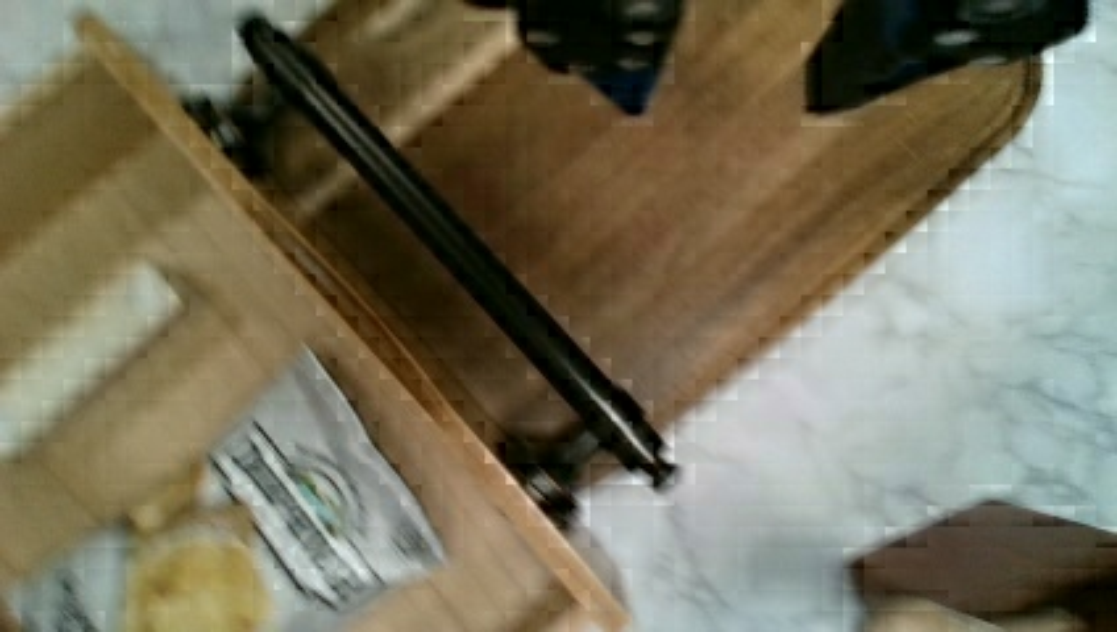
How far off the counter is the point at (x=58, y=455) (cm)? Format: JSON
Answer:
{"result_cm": 2.0}
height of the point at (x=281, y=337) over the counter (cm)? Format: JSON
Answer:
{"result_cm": 1.7}
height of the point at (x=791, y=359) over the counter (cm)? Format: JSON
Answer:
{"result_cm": 0.0}
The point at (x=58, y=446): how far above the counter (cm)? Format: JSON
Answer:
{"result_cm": 2.0}
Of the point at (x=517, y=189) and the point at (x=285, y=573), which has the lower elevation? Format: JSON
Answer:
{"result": "point at (x=517, y=189)"}
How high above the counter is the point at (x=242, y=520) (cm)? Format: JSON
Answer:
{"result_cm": 5.3}
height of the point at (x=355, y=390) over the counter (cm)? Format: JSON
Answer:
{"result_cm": 1.8}
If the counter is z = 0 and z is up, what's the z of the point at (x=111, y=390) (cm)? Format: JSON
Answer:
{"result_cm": 1.9}
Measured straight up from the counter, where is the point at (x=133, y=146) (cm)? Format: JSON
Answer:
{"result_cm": 2.6}
